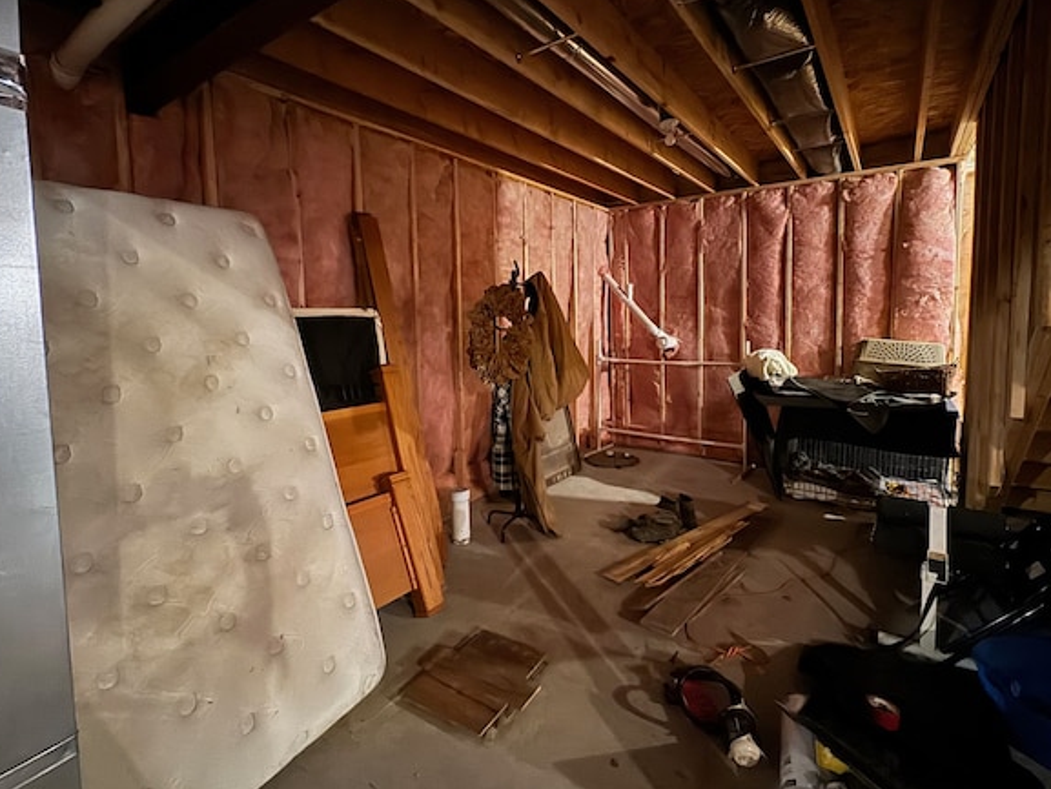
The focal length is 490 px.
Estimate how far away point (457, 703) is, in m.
1.714
